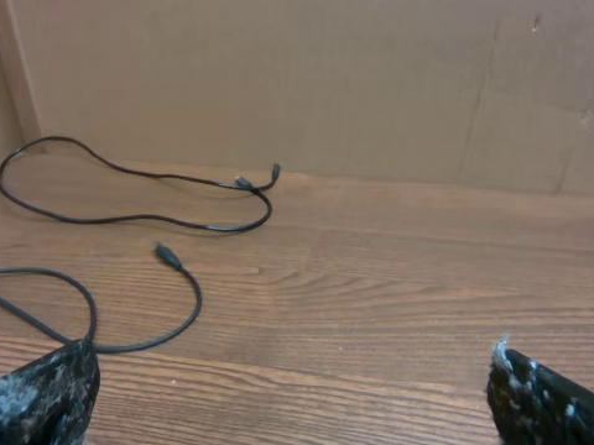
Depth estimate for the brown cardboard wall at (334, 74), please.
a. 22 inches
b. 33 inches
a
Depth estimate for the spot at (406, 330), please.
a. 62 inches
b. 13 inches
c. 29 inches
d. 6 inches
b
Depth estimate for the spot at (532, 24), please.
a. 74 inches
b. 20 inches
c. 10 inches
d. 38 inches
b
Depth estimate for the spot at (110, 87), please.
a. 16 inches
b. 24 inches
b
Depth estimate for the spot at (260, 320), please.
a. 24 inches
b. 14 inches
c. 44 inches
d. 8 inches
b
